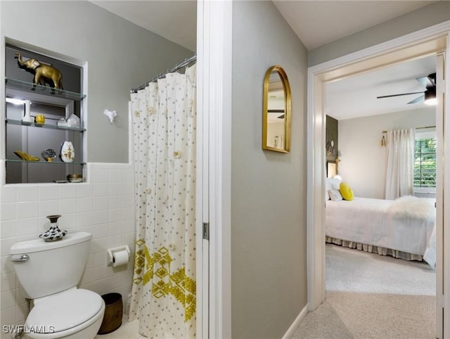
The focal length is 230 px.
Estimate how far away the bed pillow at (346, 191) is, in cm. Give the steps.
Opposite edges: (341, 182), (350, 200)
True size ≈ 39.0 cm
Size in the image = √((350 − 341)² + (200 − 182)²) = 20 px
Distance from the camera = focal length × true size ÷ size in the image = 230 × 39.0 ÷ 20 = 448.5 cm
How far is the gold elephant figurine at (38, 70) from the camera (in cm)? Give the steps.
Opposite edges: (15, 57), (62, 76)
True size ≈ 36.4 cm
Size in the image = √((62 − 15)² + (76 − 57)²) = 51 px
Distance from the camera = focal length × true size ÷ size in the image = 230 × 36.4 ÷ 51 = 164.2 cm
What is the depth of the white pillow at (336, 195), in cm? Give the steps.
Opposite edges: (329, 196), (341, 196)
True size ≈ 23.9 cm
Size in the image = 341 − 329 = 12 px
Distance from the camera = focal length × true size ÷ size in the image = 230 × 23.9 ÷ 12 = 458.1 cm
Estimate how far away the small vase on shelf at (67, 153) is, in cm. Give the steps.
Opposite edges: (67, 141), (67, 162)
True size ≈ 16.3 cm
Size in the image = 162 − 141 = 21 px
Distance from the camera = focal length × true size ÷ size in the image = 230 × 16.3 ÷ 21 = 178.5 cm
